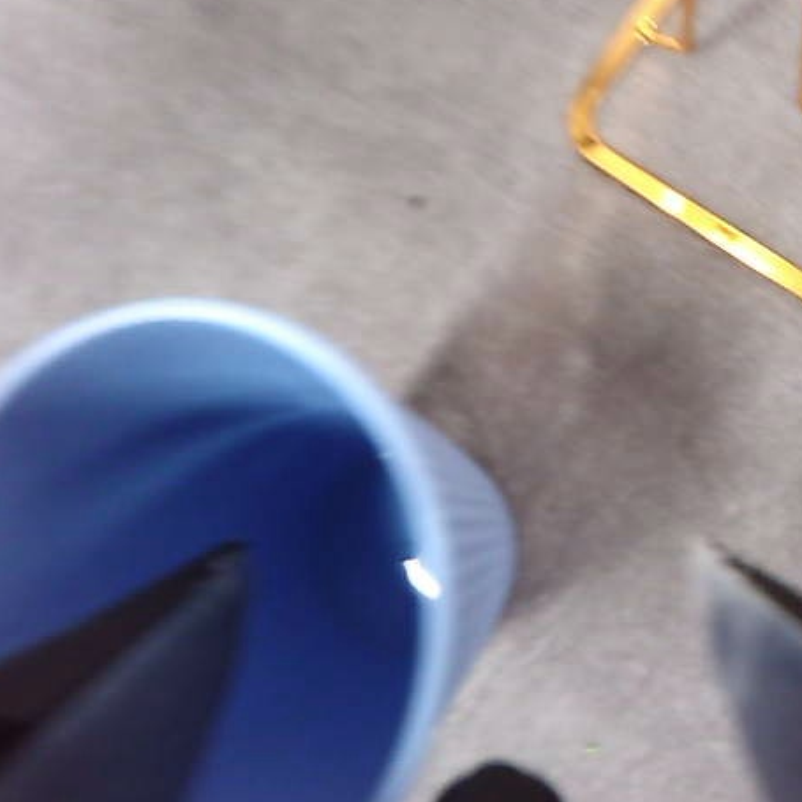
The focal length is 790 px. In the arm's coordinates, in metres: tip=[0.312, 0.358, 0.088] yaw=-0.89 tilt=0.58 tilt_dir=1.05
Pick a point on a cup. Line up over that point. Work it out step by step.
Cup: at (173, 515)
Spot straight below the gripper: (487, 561)
Error right in the image ≈ -0.066 m
Error up in the image ≈ 0.008 m
Image right, in the arm's axes = (cos(yaw), sin(yaw)) = (cos(-0.89), sin(-0.89)) = (0.629, -0.777)
Image up, in the arm's axes = (-sin(yaw), cos(yaw)) = (0.777, 0.629)
Move = error right * image right + error up * image up = -0.066 * (0.629, -0.777) + 0.008 * (0.777, 0.629) = (-0.035, 0.056) m
New position = tip + move = (0.312, 0.358) + (-0.035, 0.056) = (0.277, 0.414) m
Length of the move = sqrt((-0.035)^2 + 0.056^2) = 0.066 m
Lined up already (within 0.02 m)? 0.066 >= 0.02, so no
